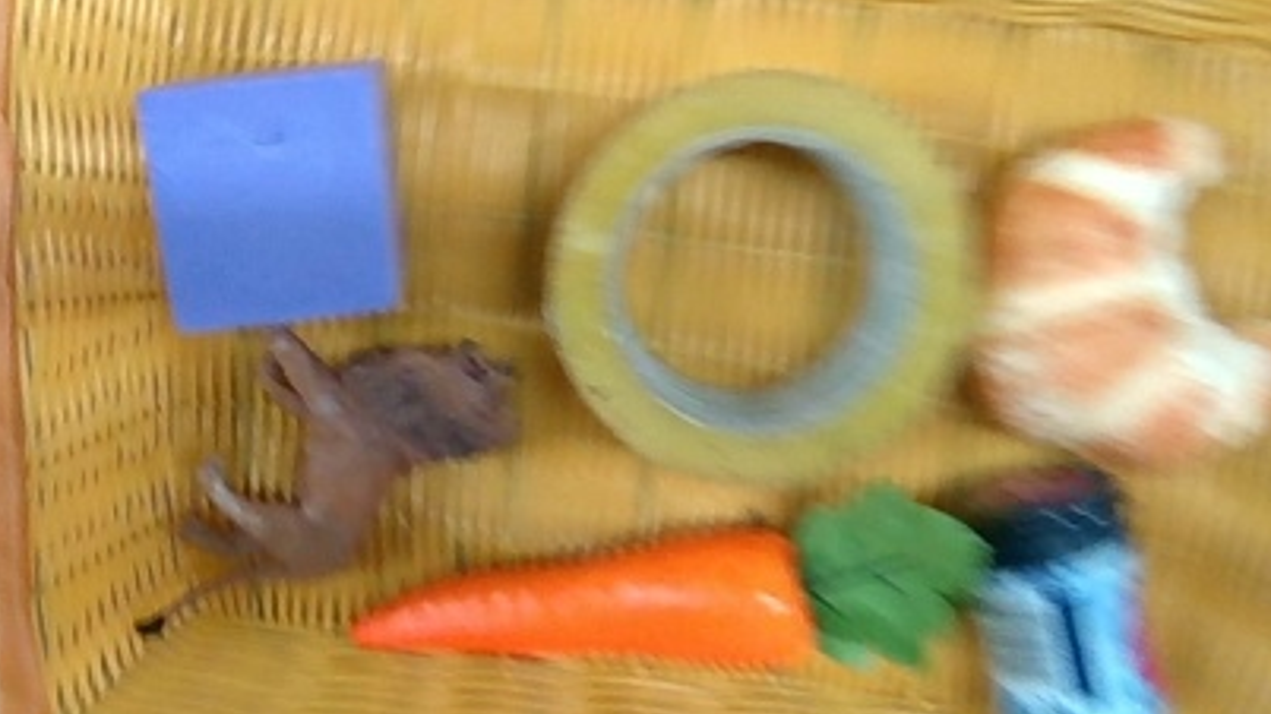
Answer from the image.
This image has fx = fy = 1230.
### To make the purple block near (270, 165) bump the carrot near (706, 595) by a sideways shove, should the shove go rightward or leftward, as the camera sees it?
rightward

### If you wanted to hide one of these under the other, which would go on top, the purple block near (270, 165) or the tape?
the tape

### A graduated filter darkens the photo progressively toward its top edge. Which of the carrot or the purple block near (270, 165) gets darkened more?
the purple block

### Is this statement true or false: the tape is larger than the purple block near (270, 165) in real life?
true

### If a scanner swept across the photo starting from its left edge, which would it reach first, the carrot or the purple block near (270, 165)?
the purple block

### With image rows numbered from the top starting at zero, is the row number of the carrot larger than that of the tape?
yes

